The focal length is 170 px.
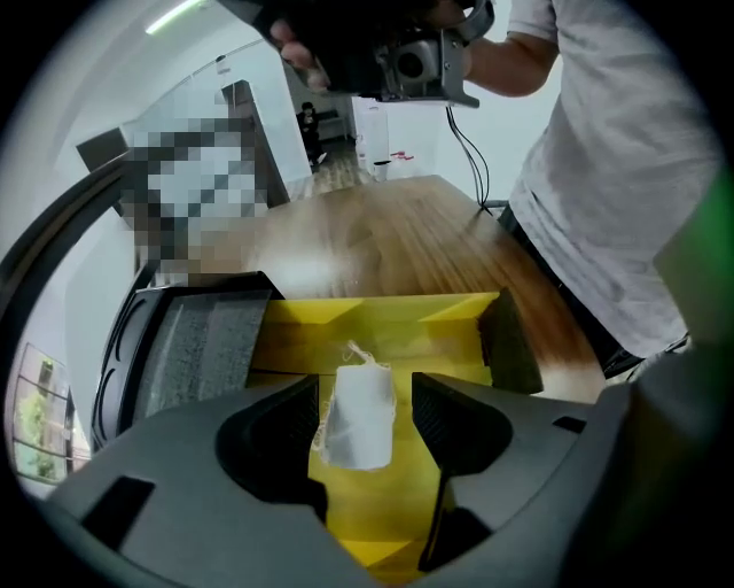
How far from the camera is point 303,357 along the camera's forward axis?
15.3cm

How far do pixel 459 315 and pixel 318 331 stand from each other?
0.14m

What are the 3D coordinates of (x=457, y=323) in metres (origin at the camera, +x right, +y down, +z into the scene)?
(0.087, 0.030, 0.157)

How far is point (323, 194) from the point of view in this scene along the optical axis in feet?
1.11

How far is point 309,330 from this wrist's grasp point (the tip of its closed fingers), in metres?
0.09

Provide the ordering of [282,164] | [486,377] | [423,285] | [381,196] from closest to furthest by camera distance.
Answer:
[486,377]
[423,285]
[381,196]
[282,164]

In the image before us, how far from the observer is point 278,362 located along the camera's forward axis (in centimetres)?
15.3

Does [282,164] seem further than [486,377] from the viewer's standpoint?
Yes

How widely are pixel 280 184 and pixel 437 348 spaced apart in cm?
144.9

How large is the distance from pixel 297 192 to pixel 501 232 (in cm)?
297.7

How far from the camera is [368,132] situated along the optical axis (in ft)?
5.02

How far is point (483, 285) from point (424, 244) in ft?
0.30

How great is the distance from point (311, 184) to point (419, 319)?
311.4cm

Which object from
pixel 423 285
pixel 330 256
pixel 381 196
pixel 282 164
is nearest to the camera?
pixel 423 285

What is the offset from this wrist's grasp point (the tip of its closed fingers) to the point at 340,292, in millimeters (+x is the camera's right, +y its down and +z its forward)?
(-40, -54, 86)

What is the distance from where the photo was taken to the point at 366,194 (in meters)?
0.31

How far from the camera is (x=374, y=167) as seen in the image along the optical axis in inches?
77.88

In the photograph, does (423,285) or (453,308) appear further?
(423,285)

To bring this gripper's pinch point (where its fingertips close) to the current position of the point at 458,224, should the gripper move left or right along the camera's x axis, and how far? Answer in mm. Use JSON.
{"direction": "right", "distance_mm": 131}

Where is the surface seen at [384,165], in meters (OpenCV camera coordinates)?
(0.204, -1.530, 1.810)

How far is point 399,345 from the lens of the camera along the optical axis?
152 millimetres

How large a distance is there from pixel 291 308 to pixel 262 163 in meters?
1.27

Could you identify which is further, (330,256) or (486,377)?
(330,256)

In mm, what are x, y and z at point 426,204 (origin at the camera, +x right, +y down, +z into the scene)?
(102, -154, 276)

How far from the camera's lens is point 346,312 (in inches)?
6.24

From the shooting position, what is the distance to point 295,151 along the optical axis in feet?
8.09

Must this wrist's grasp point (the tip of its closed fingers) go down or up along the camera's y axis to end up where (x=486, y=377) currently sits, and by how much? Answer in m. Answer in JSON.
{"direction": "down", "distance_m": 0.025}
